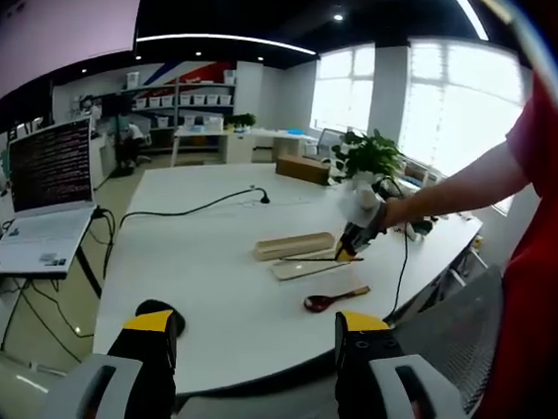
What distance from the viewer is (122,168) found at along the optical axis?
3.403m

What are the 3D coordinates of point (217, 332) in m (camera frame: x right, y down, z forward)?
(-0.105, 0.217, 0.312)

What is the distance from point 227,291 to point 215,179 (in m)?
0.721

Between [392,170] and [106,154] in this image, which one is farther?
[106,154]

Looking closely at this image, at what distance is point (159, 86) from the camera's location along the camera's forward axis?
4.392 m

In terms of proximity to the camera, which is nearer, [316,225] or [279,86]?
[316,225]

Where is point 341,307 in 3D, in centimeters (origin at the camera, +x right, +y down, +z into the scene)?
(13.7, 20.8, 40.0)

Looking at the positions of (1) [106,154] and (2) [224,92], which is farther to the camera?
(2) [224,92]

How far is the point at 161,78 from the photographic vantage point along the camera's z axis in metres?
4.397

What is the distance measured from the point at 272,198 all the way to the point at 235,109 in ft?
17.658

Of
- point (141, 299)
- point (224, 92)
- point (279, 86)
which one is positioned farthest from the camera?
point (279, 86)

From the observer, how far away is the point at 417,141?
2304 millimetres

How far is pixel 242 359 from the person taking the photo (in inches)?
10.74

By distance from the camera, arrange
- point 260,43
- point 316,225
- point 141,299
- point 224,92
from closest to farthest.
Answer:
point 141,299 < point 316,225 < point 260,43 < point 224,92

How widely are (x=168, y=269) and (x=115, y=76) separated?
22.159ft

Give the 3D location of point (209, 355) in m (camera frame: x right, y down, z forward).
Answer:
(-0.109, 0.238, 0.267)

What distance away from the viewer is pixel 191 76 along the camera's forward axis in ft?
15.400

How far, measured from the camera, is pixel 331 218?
0.774 m

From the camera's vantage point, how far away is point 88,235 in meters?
1.596

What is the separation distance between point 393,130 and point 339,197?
2331mm

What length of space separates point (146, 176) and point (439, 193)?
4.049 ft

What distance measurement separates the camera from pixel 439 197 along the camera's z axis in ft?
0.968

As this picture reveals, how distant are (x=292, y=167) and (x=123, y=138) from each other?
414.0 cm
